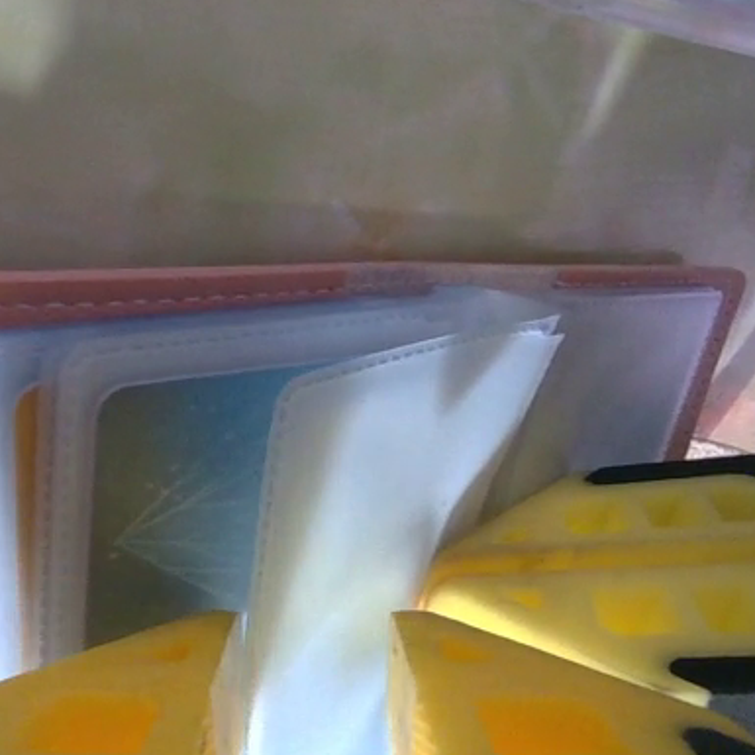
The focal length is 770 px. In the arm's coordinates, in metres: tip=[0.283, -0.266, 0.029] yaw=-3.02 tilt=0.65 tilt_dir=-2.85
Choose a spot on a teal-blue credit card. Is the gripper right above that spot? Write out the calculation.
Teal-blue credit card: at (159, 499)
Spot straight below the gripper: (287, 575)
Offset right in the picture ≈ -0.016 m
Offset up in the picture ≈ 0.017 m
Picture right, in the arm's axes = (cos(yaw), sin(yaw)) = (cos(-3.02), sin(-3.02)) = (-0.993, -0.121)
Picture up, in the arm's axes = (-sin(yaw), cos(yaw)) = (0.121, -0.993)
Move = offset right · picture right + offset up · picture up = -0.016 · (-0.993, -0.121) + 0.017 · (0.121, -0.993) = (0.018, -0.015) m
New position = tip + move = (0.283, -0.266) + (0.018, -0.015) = (0.301, -0.281) m
Length of the move = √(0.018² + (-0.015)²) = 0.023 m
Lined up (within 0.02 m)? 0.023 ≥ 0.02, so no
